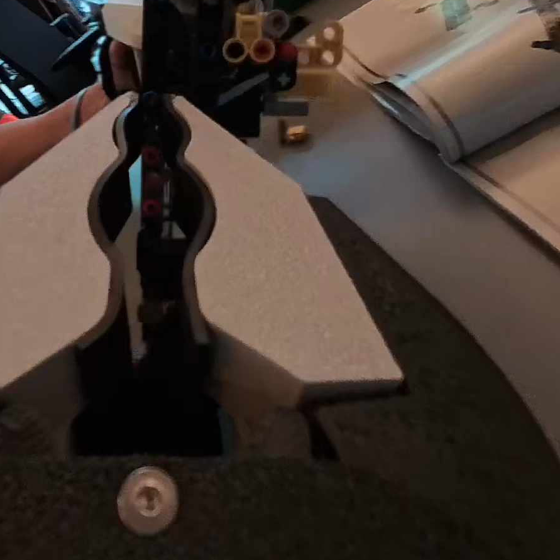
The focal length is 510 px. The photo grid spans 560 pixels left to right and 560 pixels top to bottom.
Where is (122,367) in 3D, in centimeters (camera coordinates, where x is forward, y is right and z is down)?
(22.3, -7.0, 3.6)

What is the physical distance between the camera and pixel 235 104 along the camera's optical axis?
0.146 m

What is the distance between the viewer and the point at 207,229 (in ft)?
0.292

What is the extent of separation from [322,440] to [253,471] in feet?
0.041

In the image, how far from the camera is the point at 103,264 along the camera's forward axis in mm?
78

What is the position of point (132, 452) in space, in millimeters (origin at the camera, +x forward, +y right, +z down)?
(234, -67, 72)

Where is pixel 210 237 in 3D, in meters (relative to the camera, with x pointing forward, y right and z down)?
(0.087, -0.013, -0.007)

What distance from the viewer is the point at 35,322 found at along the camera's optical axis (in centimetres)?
6.9

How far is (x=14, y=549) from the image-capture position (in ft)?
0.162

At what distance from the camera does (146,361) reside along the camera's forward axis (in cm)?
19.0

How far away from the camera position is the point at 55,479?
54 mm

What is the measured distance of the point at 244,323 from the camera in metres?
0.076

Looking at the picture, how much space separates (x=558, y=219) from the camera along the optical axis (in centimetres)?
22.7
